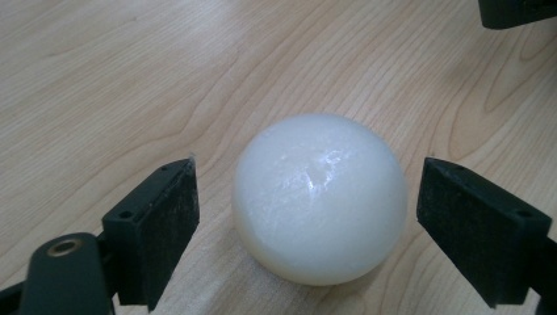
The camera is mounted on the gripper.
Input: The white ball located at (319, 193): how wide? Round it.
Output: 6 centimetres
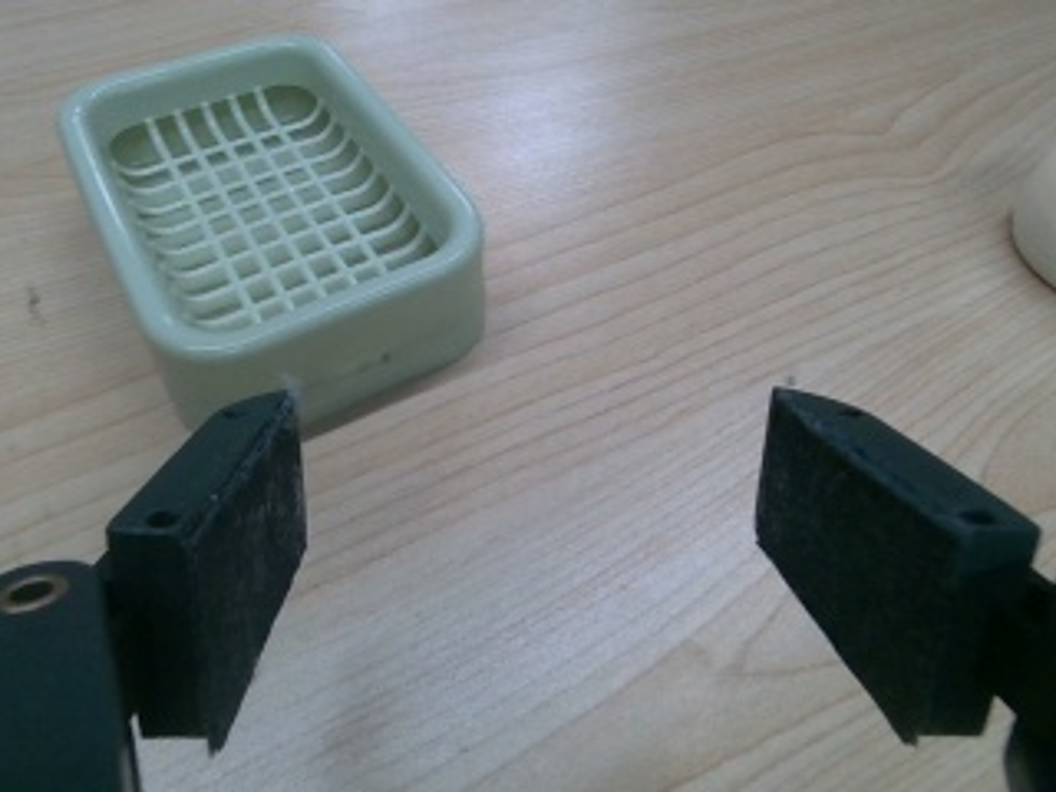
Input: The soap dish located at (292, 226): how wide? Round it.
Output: 8 centimetres
